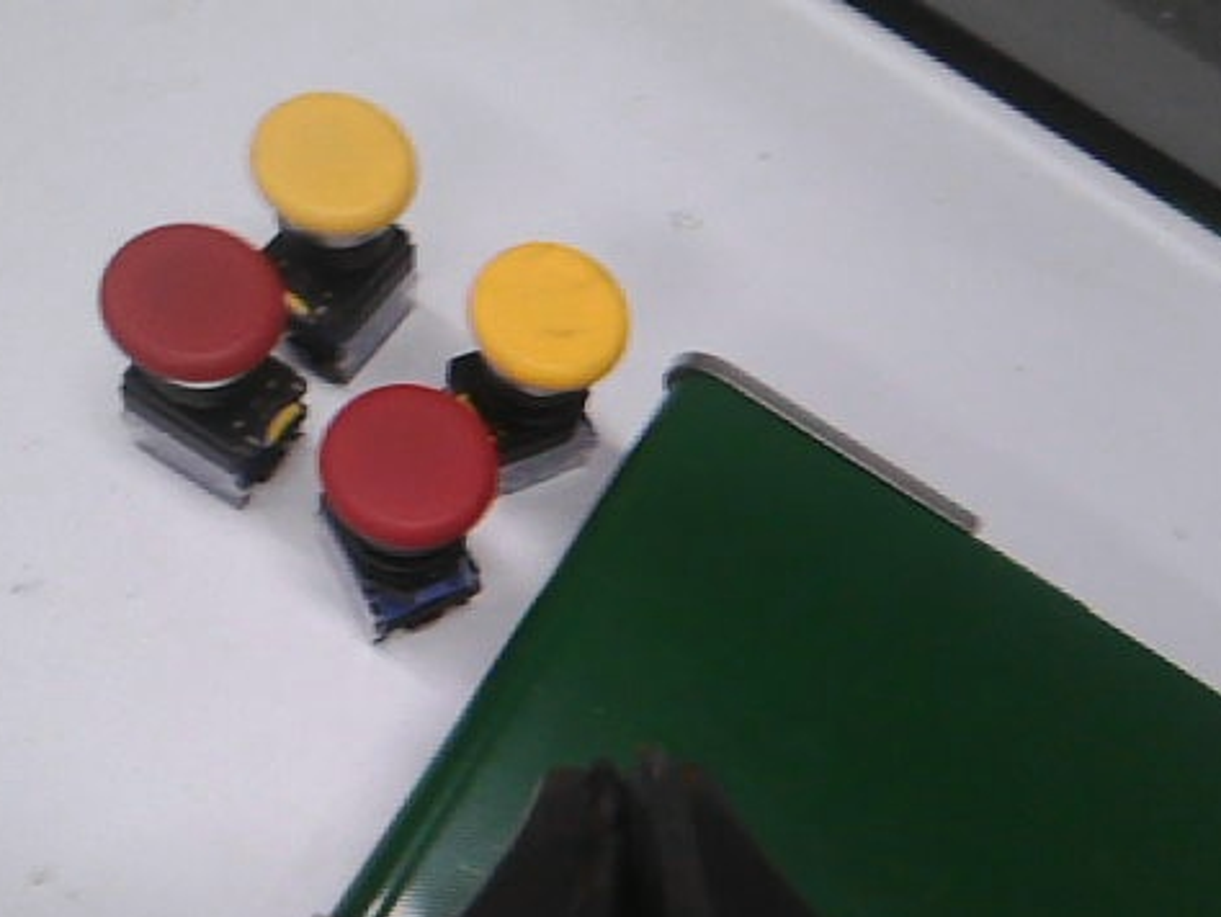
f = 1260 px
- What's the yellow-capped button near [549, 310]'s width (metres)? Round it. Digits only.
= 0.04
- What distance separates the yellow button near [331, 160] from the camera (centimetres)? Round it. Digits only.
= 29
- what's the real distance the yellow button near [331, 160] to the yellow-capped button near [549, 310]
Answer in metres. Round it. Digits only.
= 0.06
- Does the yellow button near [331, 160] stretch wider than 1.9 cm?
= yes
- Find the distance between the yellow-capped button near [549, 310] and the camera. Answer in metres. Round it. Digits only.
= 0.29
